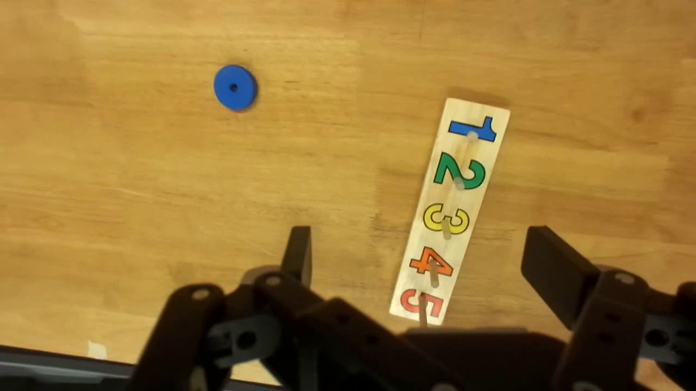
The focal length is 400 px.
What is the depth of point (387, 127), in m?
0.356
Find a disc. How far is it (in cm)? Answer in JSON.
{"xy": [235, 94], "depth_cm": 36.1}
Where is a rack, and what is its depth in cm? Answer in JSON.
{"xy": [451, 197], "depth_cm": 36.3}
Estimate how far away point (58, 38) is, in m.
0.374
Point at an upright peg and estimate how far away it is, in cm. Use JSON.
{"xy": [434, 274], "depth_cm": 38.8}
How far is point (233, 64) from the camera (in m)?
0.358
